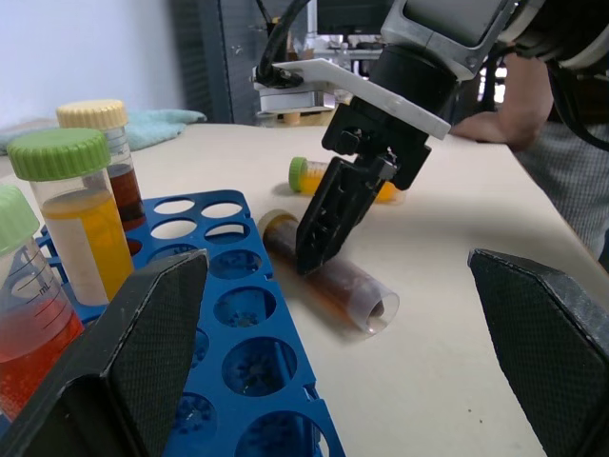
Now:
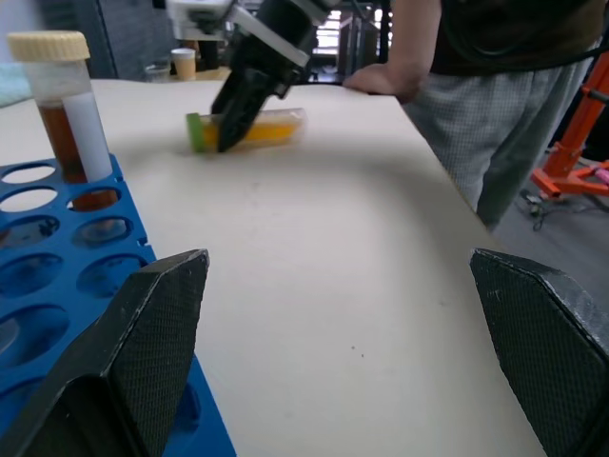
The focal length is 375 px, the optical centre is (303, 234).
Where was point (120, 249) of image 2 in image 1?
[251, 281]
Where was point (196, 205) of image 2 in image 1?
hidden
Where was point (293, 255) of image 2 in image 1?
[403, 303]
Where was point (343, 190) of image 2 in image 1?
[453, 241]
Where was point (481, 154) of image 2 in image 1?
[603, 208]
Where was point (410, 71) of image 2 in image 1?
[525, 120]
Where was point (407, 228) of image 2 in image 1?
hidden
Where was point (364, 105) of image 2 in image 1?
[474, 154]
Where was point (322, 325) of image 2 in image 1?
[435, 379]
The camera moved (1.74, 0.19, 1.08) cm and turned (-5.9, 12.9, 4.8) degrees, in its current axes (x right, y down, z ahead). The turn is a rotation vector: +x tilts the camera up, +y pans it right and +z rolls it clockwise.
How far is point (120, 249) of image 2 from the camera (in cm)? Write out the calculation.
In image 1: (251, 281)
Lens distortion: small
With the camera's turn undone = (251, 281) rotated by (5.9, -12.9, -4.8) degrees = (164, 252)
Parallax in x = 164 − 120 = 44 px
Pixels from centre = 164 − 303 = -139 px
Depth = (focal length × move right − pixels from centre × move ahead) ÷ parallax = (375 × 1.74 − (-139) × 1.08) ÷ 44 = (652.5 − (-150.12)) ÷ 44 = 802.62 ÷ 44 = 18.2 cm
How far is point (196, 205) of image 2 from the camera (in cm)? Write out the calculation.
In image 1: hidden, so can't triangulate
Estimated depth ≈ 28.0 cm
